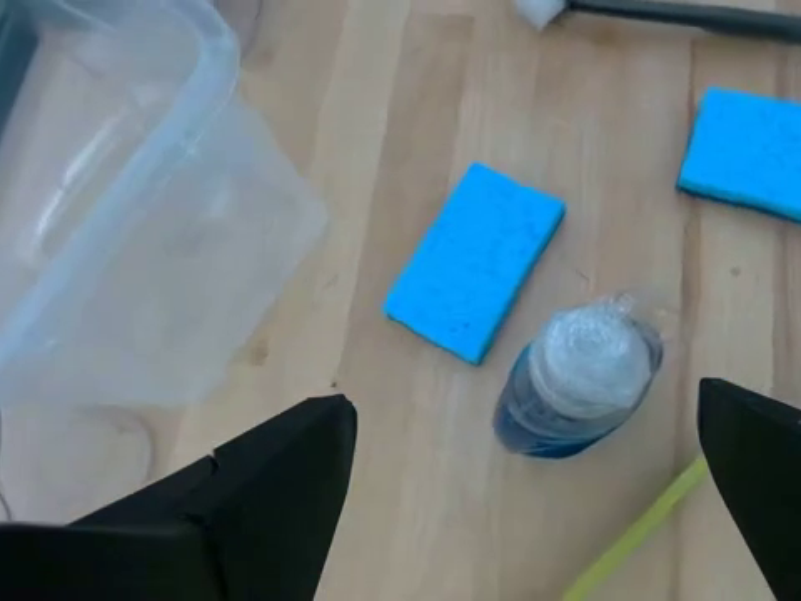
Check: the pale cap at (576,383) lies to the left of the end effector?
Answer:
No.
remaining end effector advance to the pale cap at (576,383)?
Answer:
Approximately 19 mm.
